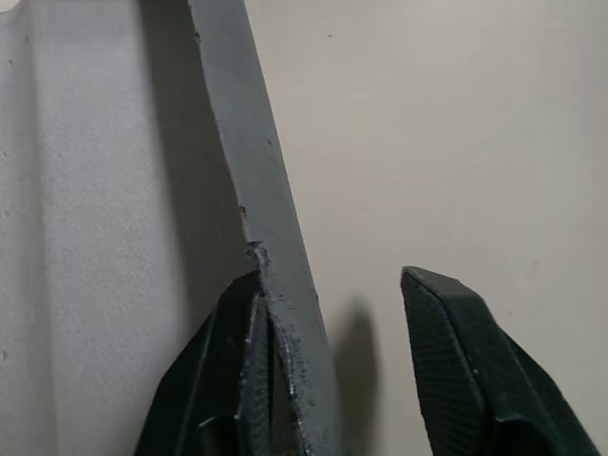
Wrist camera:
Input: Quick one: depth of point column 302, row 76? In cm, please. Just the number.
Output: 13.8
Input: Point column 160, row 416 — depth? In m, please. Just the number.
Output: 0.062
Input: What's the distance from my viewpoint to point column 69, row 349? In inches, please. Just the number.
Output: 3.8
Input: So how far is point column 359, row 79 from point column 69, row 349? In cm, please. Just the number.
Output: 11.0
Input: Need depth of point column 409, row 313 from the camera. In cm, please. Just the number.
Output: 10.5
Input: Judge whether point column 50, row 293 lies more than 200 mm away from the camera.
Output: Nope.
